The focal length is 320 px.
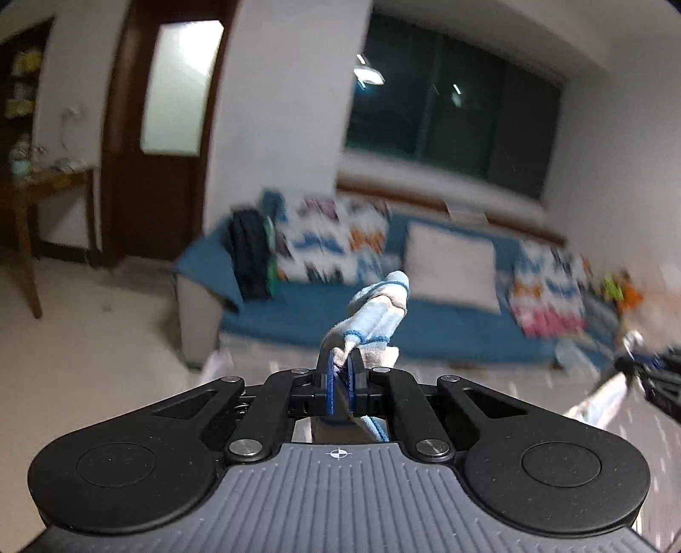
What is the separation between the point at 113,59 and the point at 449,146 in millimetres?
2776

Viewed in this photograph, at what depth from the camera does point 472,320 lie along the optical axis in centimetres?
156.9

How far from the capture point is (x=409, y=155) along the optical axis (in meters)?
2.504

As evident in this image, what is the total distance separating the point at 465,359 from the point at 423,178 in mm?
1706

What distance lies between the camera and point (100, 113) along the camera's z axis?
1.525 meters

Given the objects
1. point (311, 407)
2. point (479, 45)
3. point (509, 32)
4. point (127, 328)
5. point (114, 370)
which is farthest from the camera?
point (479, 45)

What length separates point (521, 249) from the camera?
76.04 inches

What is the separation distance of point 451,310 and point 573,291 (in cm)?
104.2

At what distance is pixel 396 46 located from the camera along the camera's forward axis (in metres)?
2.086

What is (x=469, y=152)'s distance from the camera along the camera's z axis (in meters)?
2.507

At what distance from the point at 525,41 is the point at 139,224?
11.590ft

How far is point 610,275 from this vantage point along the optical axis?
175.9cm

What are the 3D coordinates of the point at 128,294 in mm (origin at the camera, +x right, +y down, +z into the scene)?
(-1353, 79, 1754)

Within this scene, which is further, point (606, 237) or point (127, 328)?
point (606, 237)

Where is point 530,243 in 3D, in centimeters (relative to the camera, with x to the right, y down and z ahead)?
(134.3, -26.7, 192.9)

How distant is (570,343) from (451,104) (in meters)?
2.100

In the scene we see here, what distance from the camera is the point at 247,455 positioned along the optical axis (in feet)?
0.192

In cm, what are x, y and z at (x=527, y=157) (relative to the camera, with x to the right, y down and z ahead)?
(182.1, -119.5, 250.2)

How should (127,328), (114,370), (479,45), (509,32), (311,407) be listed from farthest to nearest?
1. (479,45)
2. (509,32)
3. (127,328)
4. (114,370)
5. (311,407)

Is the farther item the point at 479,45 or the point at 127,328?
the point at 479,45

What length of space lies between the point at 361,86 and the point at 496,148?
52.29 inches

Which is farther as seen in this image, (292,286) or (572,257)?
(572,257)

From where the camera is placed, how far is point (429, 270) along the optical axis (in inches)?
70.12
